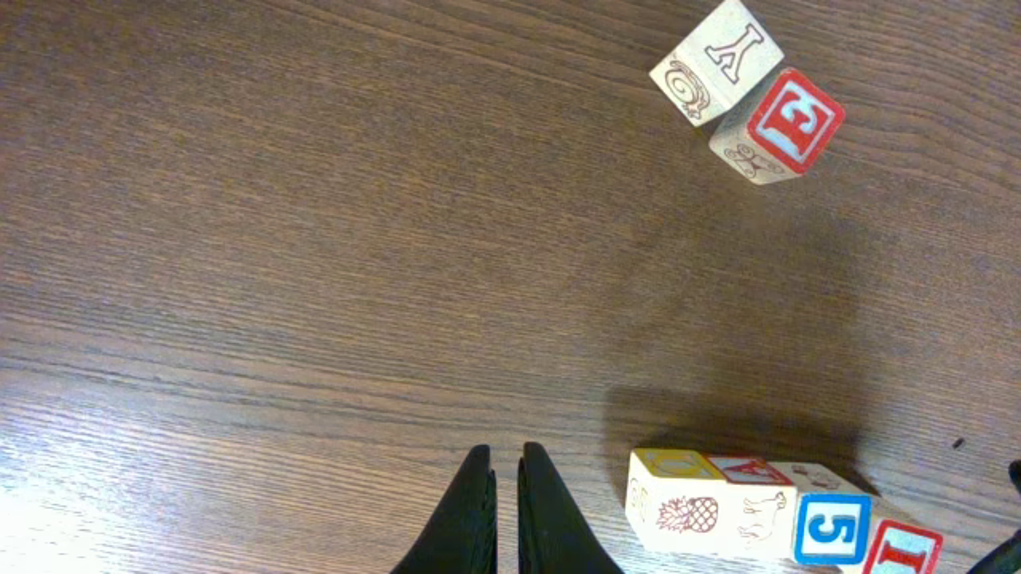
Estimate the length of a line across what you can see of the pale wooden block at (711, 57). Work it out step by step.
Physical span ≈ 2.9 cm
Edge pixels: (689, 35), (745, 92)
Span in the image = √((745 − 689)² + (92 − 35)²) = 80 px
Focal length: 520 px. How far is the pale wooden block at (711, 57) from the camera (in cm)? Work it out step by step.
Distance = focal length × physical span ÷ span in the image = 520 × 2.9 ÷ 80 = 18.9 cm
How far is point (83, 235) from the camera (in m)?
0.20
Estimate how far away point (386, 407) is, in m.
0.22
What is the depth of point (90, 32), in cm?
20.0
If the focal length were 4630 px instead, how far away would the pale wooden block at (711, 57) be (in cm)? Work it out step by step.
Distance = focal length × physical span ÷ span in the image = 4630 × 2.9 ÷ 80 = 167.8 cm
